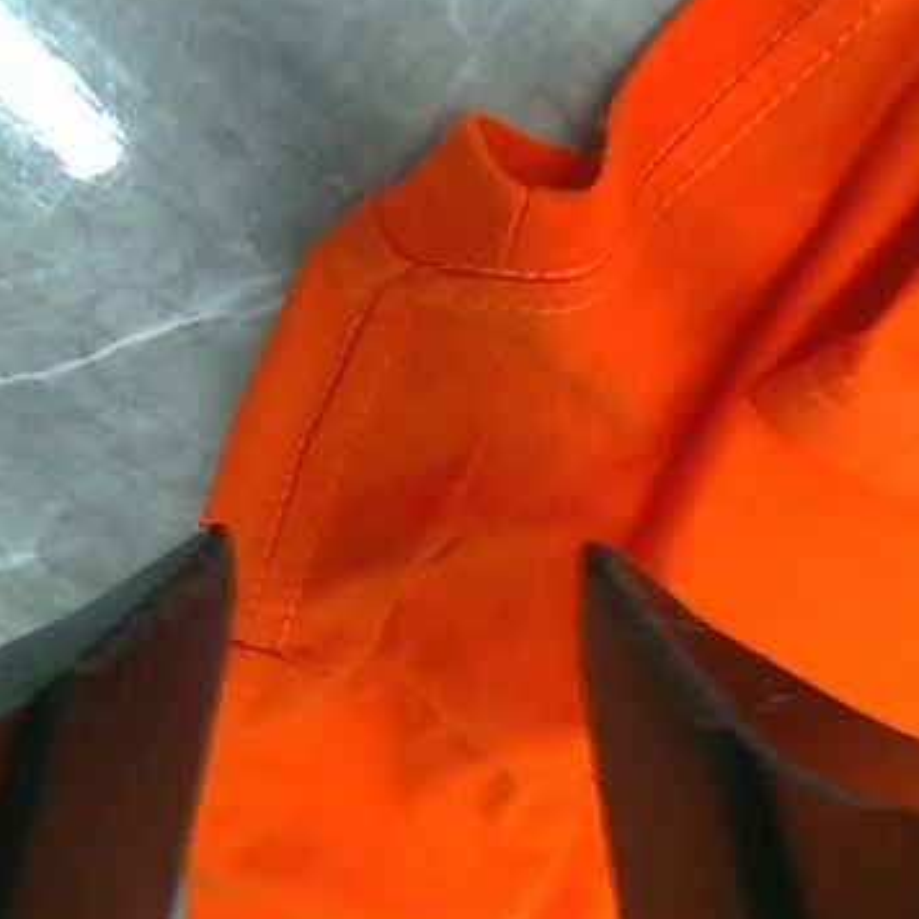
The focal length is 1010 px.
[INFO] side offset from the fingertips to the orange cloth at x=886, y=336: 8.7 centimeters to the right.
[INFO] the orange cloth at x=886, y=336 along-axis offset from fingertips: 5.3 centimeters.
